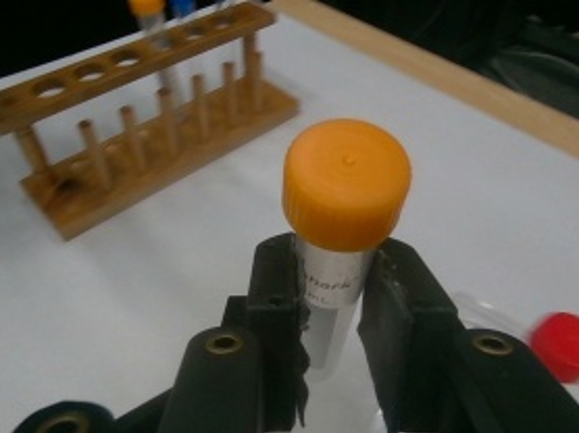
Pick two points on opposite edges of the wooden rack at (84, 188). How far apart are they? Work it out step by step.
Real size ≈ 19.9 cm
Edge pixels: (31, 165), (259, 52)
Size in pixels = sqrt((259 - 31)^2 + (165 - 52)^2) = 254 px
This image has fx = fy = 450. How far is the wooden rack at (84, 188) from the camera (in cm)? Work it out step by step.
Distance = focal length * real size / size in pixels = 450 * 19.9 / 254 = 35.3 cm
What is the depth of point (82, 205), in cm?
33.0
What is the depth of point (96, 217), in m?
0.333
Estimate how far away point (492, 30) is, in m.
1.546
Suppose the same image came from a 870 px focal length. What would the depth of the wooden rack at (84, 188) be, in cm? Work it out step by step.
Distance = focal length * real size / size in pixels = 870 * 19.9 / 254 = 68.2 cm
